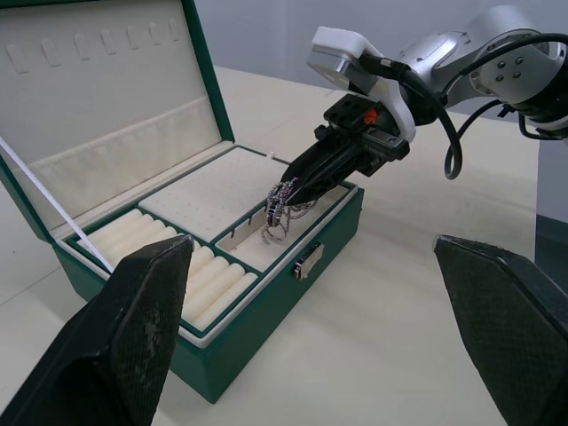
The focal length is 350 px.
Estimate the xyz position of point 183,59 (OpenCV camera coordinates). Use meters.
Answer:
(-0.103, -0.154, 0.352)

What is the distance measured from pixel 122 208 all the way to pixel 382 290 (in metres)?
0.24

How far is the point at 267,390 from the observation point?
0.780ft

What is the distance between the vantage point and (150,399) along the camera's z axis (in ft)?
0.23

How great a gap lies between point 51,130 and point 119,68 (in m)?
0.08

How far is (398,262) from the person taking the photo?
0.34 m

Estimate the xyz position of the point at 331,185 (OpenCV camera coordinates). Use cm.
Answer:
(3.7, -2.2, 27.9)

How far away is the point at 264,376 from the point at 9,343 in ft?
0.64

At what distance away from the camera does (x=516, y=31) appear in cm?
24.4

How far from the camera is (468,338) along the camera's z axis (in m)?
0.08

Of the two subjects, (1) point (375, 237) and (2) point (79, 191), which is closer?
(2) point (79, 191)

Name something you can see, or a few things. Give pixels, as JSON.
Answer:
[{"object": "chain", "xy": [284, 209]}]

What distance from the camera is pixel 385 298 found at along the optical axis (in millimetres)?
303

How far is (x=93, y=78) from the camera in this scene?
0.29m

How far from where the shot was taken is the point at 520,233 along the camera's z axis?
0.37 metres

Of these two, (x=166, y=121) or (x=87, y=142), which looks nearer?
(x=87, y=142)

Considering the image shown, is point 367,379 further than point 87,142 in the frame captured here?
No

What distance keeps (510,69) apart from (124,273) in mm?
302
